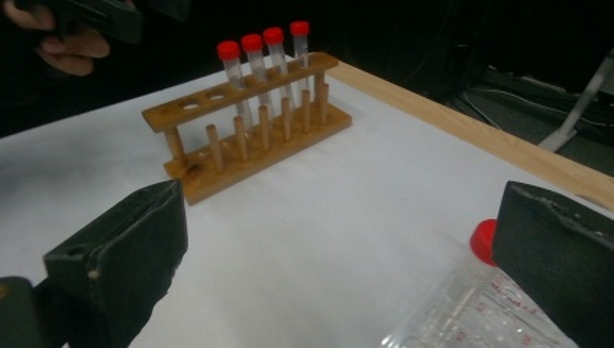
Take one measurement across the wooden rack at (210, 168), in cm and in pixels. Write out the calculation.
Real size ≈ 19.5 cm
Opposite edges: (172, 155), (327, 91)
Size in the image = √((327 − 172)² + (155 − 91)²) = 168 px
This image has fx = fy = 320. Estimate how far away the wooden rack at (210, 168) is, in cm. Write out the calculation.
Distance = focal length × real size ÷ size in the image = 320 × 19.5 ÷ 168 = 37.1 cm
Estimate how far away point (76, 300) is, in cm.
5.4
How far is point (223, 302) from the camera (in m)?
0.253
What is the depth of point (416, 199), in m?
0.335
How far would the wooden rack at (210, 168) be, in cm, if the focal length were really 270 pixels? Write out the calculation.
Distance = focal length × real size ÷ size in the image = 270 × 19.5 ÷ 168 = 31.3 cm
